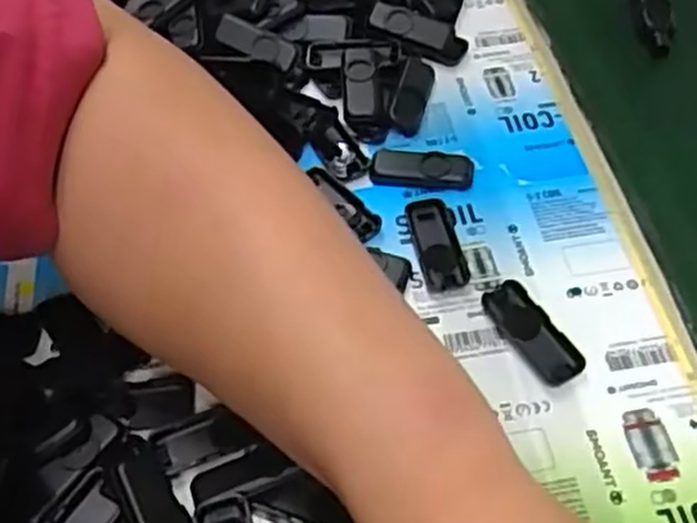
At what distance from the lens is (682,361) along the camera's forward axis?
298 millimetres

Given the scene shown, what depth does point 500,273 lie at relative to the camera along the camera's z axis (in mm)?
323

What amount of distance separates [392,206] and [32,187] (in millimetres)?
162

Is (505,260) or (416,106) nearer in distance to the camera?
(505,260)

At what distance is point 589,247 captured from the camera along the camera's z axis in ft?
1.086

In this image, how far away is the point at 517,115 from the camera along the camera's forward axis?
1.244 ft

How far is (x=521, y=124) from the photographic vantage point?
37.9 cm

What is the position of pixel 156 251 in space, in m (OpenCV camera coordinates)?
(-0.059, -0.003, 0.240)

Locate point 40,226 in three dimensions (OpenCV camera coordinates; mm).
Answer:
(-99, -11, 249)

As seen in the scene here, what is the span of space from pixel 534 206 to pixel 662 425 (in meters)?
0.108

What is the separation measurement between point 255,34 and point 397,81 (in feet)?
0.242

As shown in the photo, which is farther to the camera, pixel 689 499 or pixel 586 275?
pixel 586 275

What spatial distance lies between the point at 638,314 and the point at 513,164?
9.0 cm

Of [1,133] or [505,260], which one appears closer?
[1,133]

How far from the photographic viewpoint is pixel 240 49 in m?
0.383

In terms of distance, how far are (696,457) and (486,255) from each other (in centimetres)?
10.9

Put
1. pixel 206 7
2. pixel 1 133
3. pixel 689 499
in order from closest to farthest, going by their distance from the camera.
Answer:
pixel 1 133 → pixel 689 499 → pixel 206 7

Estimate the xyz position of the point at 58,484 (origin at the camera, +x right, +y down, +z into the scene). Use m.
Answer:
(-0.098, 0.076, 0.263)

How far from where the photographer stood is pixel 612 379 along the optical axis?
0.295 meters

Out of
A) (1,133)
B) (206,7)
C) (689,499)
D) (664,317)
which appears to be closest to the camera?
(1,133)

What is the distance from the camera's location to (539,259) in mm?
329

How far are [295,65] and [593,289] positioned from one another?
0.591ft

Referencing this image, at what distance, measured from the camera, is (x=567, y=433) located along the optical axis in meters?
0.285
